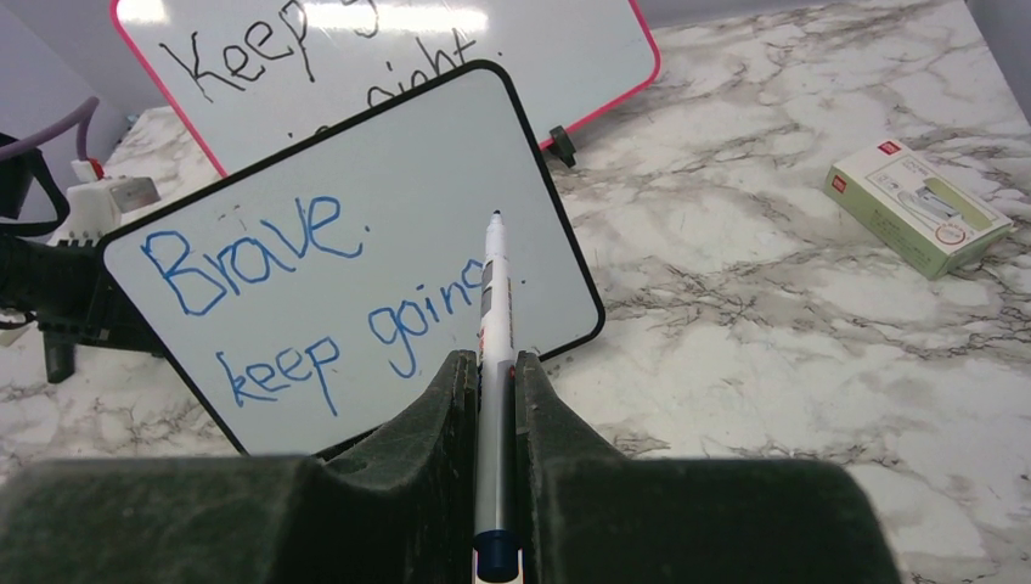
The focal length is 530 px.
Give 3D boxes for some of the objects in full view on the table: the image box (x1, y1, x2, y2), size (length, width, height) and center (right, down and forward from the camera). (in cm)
- green and white box: [824, 140, 1013, 279], [11.0, 5.9, 3.5], [29.7, -6.0, 39.6] cm

